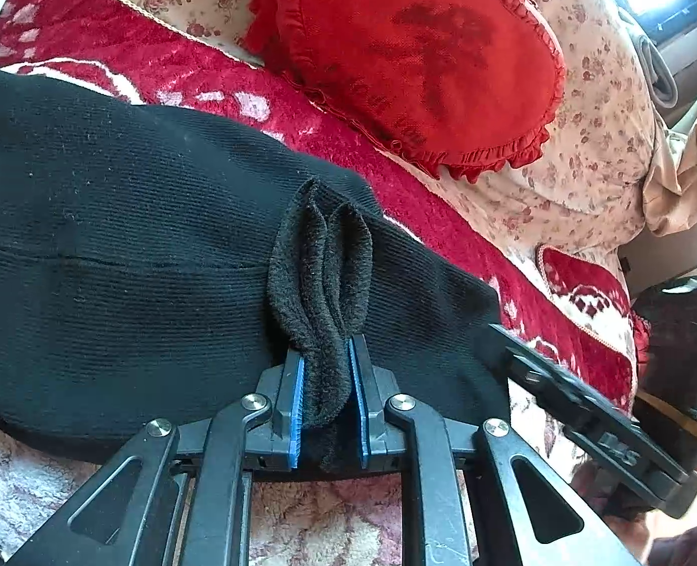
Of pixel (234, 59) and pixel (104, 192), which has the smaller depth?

Pixel (104, 192)

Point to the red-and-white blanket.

(209, 79)

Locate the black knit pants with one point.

(94, 254)

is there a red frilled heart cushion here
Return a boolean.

True

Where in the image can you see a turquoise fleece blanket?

Not in frame

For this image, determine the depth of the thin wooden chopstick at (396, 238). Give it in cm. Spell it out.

Not in this picture

